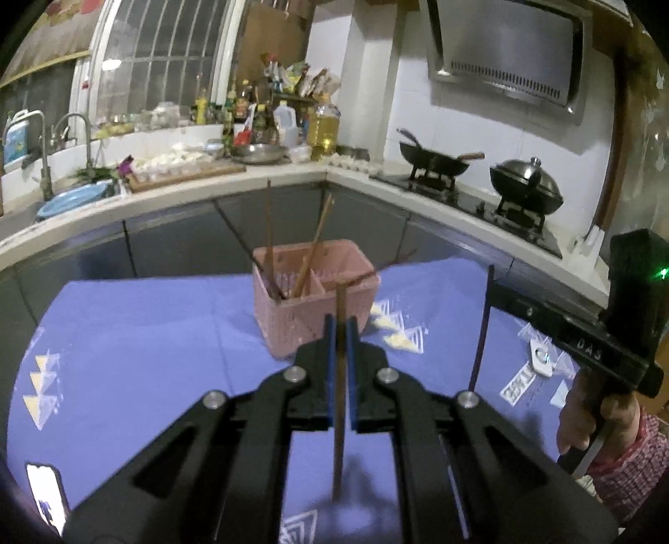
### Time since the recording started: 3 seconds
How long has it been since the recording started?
It has been 3 seconds since the recording started.

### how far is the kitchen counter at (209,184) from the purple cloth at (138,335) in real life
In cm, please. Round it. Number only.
47

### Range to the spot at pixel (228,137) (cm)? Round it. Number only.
102

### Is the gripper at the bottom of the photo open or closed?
The gripper is closed, holding a thin brown stick between its jaws.

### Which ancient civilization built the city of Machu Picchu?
Machu Picchu was built by the Inca civilization.

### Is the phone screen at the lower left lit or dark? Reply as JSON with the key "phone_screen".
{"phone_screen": "lit"}

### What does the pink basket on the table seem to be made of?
Plastic

